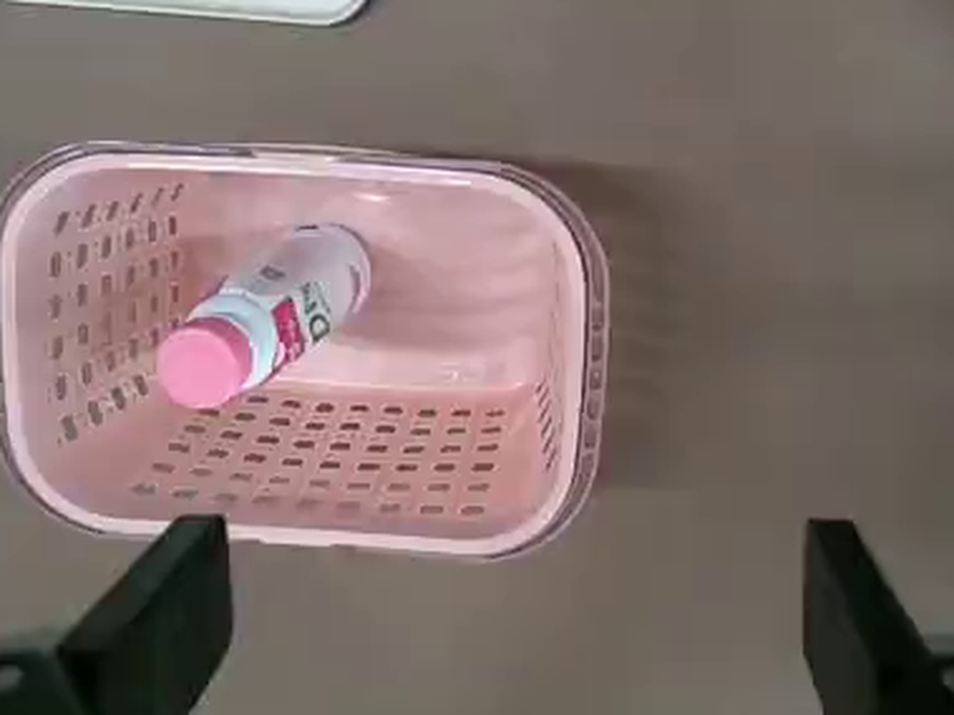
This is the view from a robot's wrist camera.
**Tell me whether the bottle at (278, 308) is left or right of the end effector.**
Pretty sure it's left.

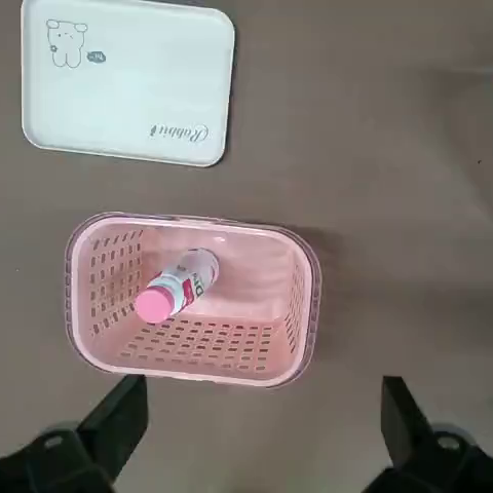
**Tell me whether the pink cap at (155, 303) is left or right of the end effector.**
Pretty sure it's left.

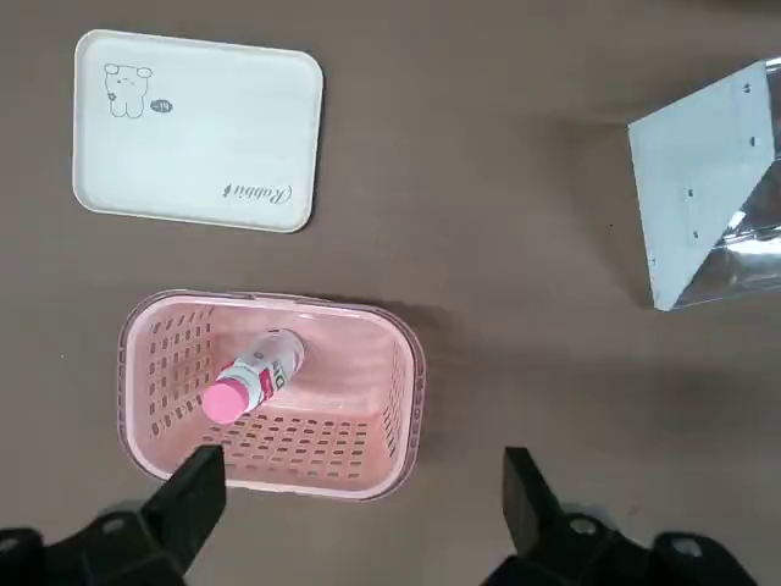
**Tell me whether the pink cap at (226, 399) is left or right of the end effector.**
Pretty sure it's left.

